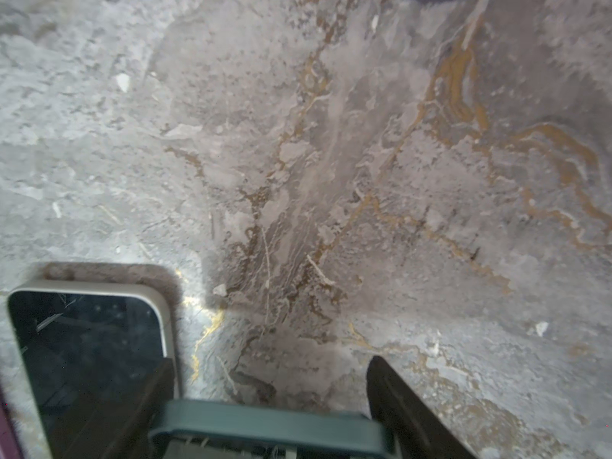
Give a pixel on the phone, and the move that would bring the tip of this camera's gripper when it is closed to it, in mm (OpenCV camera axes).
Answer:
(269, 420), offset (6, -3, -29)

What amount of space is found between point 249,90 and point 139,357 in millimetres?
115

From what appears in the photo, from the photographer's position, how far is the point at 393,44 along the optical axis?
9.3 cm

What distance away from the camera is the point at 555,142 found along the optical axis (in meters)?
0.108

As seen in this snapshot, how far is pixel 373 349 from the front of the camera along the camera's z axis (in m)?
0.126

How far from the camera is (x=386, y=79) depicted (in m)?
0.096

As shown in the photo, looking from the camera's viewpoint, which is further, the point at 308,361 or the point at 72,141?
the point at 308,361

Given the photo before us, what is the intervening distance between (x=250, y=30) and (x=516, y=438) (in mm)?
213

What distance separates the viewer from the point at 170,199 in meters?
0.099

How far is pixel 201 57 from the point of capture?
87 millimetres

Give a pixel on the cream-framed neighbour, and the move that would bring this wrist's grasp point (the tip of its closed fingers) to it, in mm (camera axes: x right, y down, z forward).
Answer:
(87, 338), offset (-81, -4, 7)

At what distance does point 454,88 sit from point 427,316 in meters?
0.087

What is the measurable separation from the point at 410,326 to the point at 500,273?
0.042m

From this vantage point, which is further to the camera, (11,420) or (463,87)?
(11,420)

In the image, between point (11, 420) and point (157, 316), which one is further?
point (11, 420)

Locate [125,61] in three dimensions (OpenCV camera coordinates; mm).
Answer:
(-66, -58, 84)

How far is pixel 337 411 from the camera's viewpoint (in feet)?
0.442

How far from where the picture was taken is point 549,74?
101 mm

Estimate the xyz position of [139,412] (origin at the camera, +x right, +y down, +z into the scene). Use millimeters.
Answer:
(-41, 43, 59)
